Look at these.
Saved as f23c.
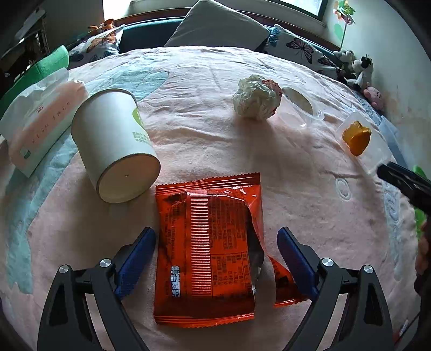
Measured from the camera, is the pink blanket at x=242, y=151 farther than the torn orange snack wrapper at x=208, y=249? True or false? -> true
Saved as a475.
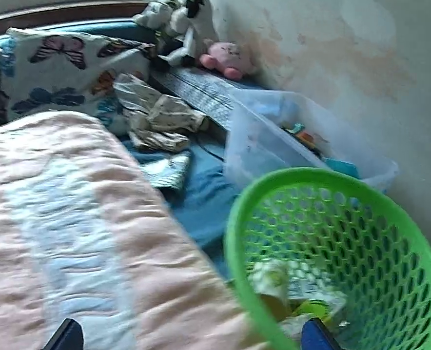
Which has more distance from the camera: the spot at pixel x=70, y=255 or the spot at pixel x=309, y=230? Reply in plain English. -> In this photo, of the spot at pixel x=309, y=230 and the spot at pixel x=70, y=255, the more distant one is the spot at pixel x=309, y=230.
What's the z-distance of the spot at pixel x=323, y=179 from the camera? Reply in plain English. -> The estimated depth of the spot at pixel x=323, y=179 from the camera is 367 mm.
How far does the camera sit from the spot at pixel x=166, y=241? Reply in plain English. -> The spot at pixel x=166, y=241 has a depth from the camera of 276 mm.
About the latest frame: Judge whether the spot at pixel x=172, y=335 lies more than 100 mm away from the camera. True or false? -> true
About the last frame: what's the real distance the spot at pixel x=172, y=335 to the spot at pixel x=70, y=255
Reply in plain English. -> distance from the spot at pixel x=172, y=335 to the spot at pixel x=70, y=255 is roughly 120 mm
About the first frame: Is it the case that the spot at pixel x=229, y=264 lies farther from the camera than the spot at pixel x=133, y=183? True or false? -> false
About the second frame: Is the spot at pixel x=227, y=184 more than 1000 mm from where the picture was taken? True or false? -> false
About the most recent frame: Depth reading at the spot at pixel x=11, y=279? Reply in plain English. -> Along the camera's viewing axis, the spot at pixel x=11, y=279 is 204 mm out.
